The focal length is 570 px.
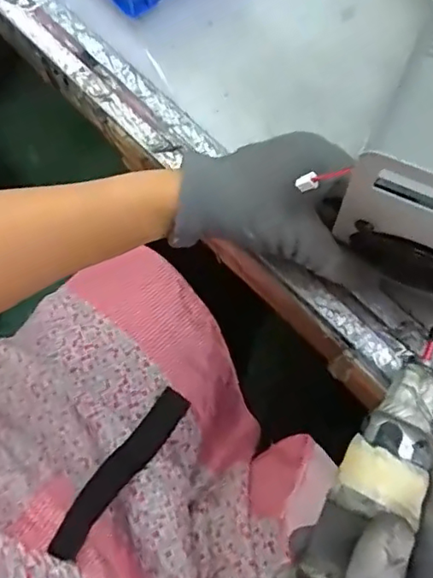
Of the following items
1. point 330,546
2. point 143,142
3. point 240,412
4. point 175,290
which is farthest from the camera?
point 240,412

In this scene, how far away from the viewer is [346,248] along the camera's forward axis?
0.325 m

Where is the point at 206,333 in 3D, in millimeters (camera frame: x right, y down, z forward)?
(-8, 37, 521)

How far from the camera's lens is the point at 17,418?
466mm

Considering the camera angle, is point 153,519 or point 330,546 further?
point 153,519

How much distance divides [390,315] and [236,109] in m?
0.185

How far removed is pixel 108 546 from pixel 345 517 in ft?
0.679

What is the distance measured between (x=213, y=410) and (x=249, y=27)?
33.3 centimetres

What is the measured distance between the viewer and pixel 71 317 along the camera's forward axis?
52.1 centimetres

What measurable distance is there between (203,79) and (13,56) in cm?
96.5

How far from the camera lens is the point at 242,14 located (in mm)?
433

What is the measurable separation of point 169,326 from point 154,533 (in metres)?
0.160

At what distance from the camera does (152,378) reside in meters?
0.492

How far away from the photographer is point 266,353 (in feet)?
2.185

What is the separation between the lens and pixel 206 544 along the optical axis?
0.464m

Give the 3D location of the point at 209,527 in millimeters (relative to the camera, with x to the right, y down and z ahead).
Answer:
(-4, 173, 468)

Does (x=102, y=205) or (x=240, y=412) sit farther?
(x=240, y=412)

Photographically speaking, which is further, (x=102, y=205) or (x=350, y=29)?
(x=350, y=29)

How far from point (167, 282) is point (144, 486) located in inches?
6.61

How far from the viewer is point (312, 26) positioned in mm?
422

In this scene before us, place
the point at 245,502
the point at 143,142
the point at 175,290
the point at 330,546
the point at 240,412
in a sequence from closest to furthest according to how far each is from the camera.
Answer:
the point at 330,546
the point at 143,142
the point at 245,502
the point at 175,290
the point at 240,412

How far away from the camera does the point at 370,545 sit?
276 millimetres

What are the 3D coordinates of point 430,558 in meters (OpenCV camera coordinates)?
(0.100, 0.123, 0.289)
